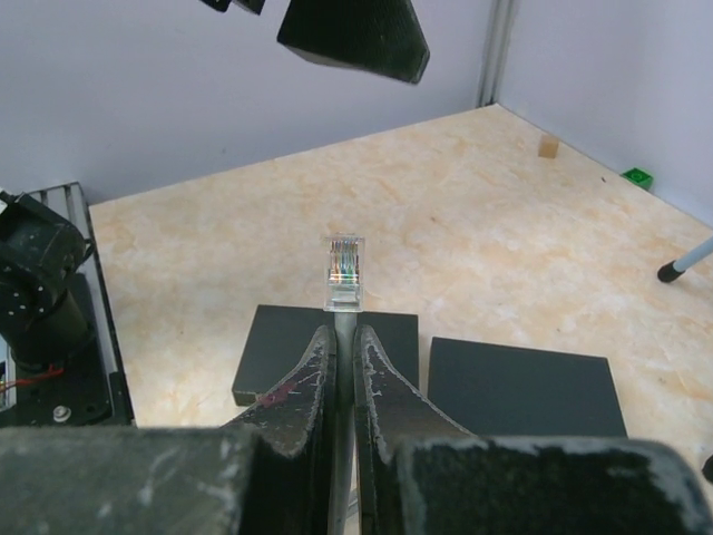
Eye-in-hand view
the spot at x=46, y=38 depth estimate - 56.6 centimetres
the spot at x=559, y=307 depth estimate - 51.2 centimetres
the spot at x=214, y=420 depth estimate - 41.2 centimetres
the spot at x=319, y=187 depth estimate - 67.8 centimetres
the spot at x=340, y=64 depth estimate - 19.5 centimetres
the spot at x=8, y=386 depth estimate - 43.1 centimetres
